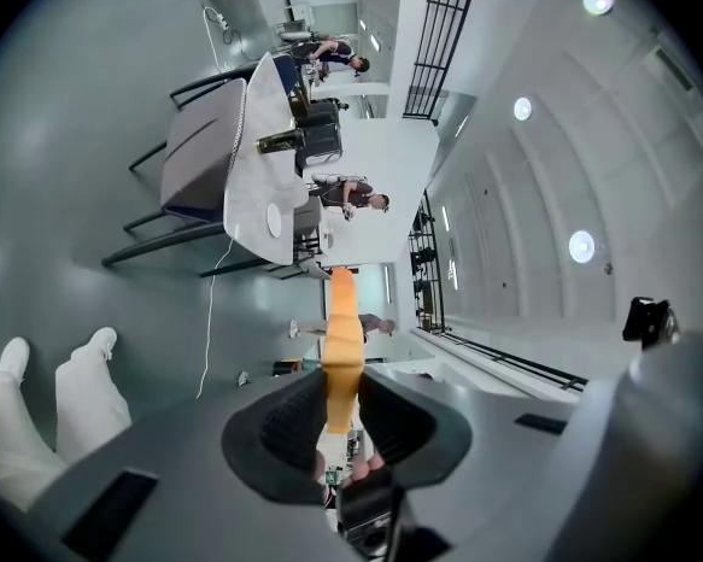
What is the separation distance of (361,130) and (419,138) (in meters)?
1.27

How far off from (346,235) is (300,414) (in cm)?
354.2

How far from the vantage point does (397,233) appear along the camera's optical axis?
3568 mm

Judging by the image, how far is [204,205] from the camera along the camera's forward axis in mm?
486

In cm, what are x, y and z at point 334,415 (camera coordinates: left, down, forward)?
(1.0, 9.1, 10.7)

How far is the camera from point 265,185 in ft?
2.23

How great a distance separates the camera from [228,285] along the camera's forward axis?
1361mm

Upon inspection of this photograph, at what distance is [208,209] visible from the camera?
504 mm

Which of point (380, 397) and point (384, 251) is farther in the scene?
point (384, 251)

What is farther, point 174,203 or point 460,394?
point 174,203

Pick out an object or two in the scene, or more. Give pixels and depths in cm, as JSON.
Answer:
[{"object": "bread", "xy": [339, 332], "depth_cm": 10.8}]

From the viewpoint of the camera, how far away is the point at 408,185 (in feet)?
11.20

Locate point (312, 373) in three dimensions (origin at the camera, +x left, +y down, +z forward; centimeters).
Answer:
(2.1, 5.3, 9.6)

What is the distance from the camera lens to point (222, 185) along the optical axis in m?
0.45

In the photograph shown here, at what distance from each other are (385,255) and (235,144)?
337.5cm

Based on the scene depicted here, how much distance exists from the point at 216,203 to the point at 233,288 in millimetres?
1146

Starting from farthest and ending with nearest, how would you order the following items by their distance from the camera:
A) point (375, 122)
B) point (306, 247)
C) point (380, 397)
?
point (375, 122), point (306, 247), point (380, 397)

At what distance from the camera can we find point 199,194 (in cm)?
44.8
